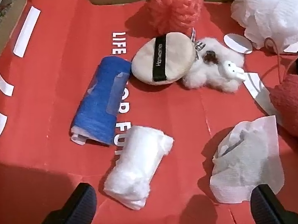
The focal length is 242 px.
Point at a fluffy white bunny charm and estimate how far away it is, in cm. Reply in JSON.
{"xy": [215, 70], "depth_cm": 18.4}
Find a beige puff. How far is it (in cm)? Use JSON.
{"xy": [164, 60], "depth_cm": 18.0}
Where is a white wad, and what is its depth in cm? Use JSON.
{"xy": [136, 166], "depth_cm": 13.6}
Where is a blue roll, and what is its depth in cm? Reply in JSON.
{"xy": [102, 99], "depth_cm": 16.2}
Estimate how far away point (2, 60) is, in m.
0.130
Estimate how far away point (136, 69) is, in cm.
18.5
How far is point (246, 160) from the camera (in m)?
0.147
